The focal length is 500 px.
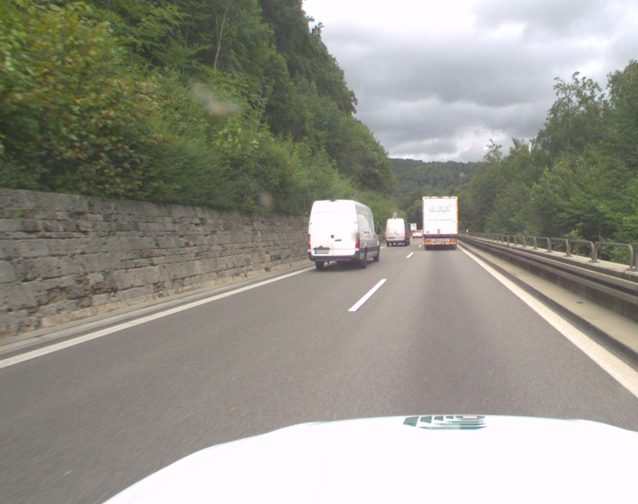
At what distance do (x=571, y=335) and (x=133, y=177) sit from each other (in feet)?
32.7

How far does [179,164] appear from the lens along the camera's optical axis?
1386cm

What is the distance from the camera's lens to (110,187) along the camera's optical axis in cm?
1171

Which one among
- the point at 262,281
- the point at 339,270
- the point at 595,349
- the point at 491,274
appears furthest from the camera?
the point at 339,270

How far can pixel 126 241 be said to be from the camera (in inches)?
468

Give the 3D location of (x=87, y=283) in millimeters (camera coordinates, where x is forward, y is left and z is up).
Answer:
(10576, 4059, -543)

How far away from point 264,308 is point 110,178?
14.2 ft

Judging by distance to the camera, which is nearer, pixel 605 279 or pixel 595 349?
pixel 595 349

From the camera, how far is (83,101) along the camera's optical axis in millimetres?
11391

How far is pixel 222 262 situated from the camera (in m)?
16.0

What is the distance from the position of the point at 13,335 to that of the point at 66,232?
234 centimetres

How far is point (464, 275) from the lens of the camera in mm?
15739

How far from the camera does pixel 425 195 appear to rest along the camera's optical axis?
1372 inches

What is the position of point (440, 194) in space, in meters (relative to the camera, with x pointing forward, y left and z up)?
(34.31, -8.76, 4.01)

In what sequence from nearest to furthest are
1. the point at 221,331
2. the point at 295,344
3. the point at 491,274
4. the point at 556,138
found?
the point at 295,344 → the point at 221,331 → the point at 491,274 → the point at 556,138

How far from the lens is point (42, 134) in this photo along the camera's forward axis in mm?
10598

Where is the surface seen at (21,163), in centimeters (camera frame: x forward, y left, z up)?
(1024, 501, 157)

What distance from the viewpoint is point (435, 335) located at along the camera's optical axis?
702 cm

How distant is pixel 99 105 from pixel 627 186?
22503mm

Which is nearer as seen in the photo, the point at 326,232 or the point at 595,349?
the point at 595,349

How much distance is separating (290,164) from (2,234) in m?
13.6

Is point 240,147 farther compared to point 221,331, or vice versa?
point 240,147

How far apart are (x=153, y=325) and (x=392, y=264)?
14.4 metres
